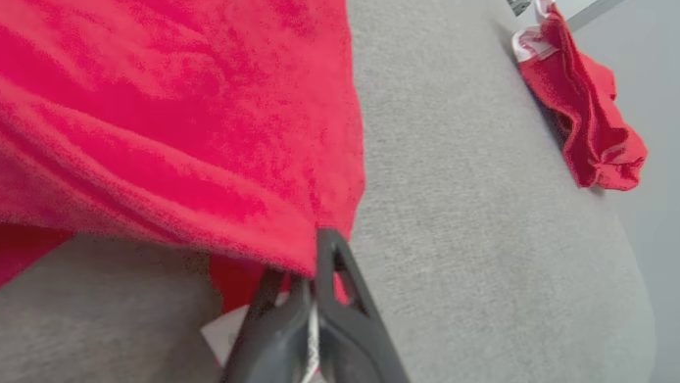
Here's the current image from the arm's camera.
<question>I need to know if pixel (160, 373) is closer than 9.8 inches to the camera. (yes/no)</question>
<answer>yes</answer>
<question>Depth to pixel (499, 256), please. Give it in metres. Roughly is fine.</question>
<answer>0.26 metres</answer>
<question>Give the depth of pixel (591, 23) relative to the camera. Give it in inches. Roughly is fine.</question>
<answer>44 inches</answer>
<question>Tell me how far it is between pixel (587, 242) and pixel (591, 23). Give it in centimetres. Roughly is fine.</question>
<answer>93 centimetres</answer>
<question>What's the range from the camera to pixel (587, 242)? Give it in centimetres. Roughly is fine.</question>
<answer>38 centimetres</answer>
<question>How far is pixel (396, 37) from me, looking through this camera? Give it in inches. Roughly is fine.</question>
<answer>11 inches</answer>
